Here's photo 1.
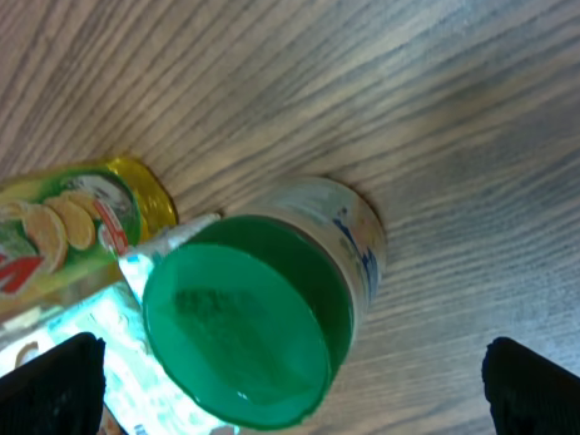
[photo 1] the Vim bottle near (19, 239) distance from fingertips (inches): 4.8
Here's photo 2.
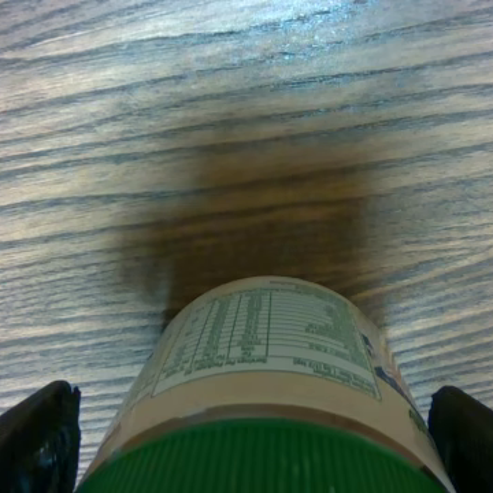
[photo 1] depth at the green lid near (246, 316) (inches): 4.7
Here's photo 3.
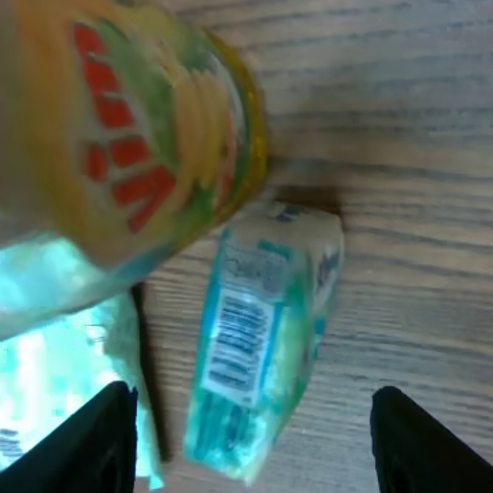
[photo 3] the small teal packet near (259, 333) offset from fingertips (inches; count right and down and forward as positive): (-0.1, -0.1, +1.0)
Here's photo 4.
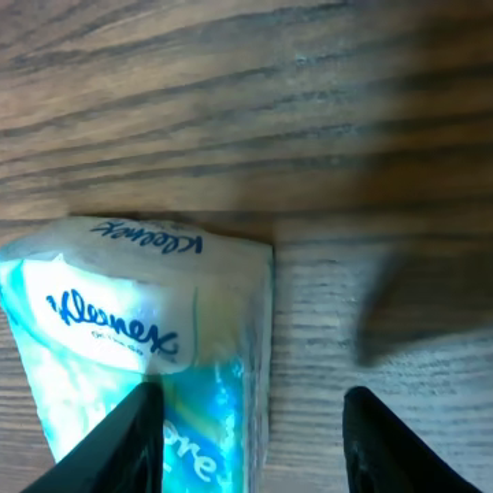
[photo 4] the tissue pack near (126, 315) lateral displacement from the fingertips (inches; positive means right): -1.0
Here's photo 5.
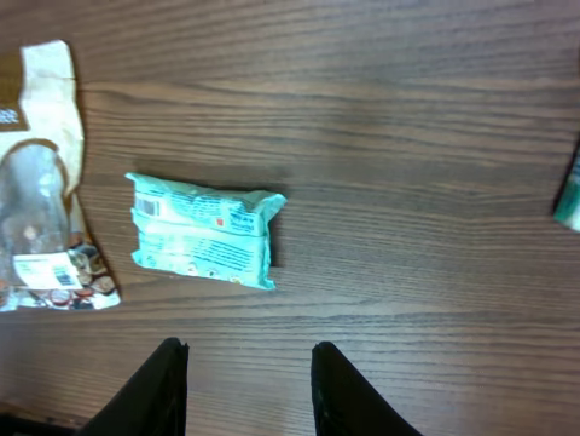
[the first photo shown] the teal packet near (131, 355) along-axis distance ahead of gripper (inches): 4.2
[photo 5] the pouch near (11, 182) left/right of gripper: left
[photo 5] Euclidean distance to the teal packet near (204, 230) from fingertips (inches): 8.1
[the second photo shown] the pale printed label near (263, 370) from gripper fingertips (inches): 1.0
